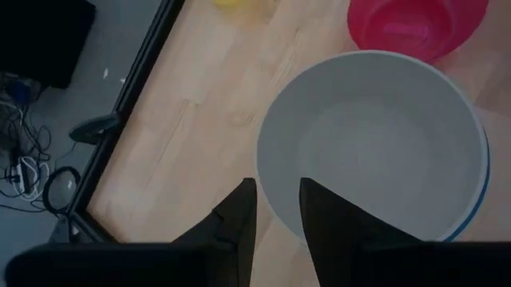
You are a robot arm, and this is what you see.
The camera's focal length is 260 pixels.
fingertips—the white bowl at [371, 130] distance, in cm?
roughly 17.1 centimetres
